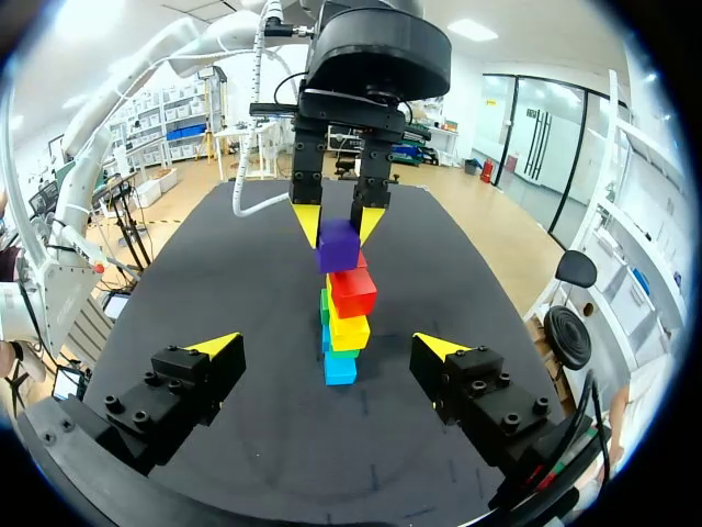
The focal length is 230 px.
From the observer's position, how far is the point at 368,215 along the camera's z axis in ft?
0.583

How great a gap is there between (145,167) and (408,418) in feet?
18.208

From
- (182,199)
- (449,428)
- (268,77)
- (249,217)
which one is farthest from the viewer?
(268,77)

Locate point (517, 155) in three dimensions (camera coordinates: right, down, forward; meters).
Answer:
(3.332, -1.855, 3.007)

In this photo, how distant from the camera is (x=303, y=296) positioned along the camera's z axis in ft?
1.071

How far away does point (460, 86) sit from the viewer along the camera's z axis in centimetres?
319.8

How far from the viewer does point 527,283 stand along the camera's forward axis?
148.7 cm

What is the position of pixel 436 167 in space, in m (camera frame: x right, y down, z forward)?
(1.872, -1.664, 3.862)

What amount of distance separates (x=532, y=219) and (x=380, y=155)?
3876mm

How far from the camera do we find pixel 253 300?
31.3 centimetres

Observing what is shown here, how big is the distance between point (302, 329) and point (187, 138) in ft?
15.499

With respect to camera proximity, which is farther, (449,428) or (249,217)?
(249,217)

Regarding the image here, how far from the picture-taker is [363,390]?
22.3 cm

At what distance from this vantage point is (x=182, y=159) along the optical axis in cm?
362.1

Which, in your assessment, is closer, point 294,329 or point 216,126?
point 294,329

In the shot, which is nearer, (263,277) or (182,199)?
(263,277)

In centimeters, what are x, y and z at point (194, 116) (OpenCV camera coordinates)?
(-252.8, -248.2, 301.8)

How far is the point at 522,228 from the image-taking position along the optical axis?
7.478 feet

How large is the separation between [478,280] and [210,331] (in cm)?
45.1

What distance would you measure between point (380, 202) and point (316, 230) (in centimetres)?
5.4

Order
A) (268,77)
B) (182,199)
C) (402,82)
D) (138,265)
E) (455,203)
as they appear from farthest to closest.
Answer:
(268,77)
(455,203)
(182,199)
(138,265)
(402,82)

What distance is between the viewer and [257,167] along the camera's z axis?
9.687 ft

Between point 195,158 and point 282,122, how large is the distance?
1.860 metres
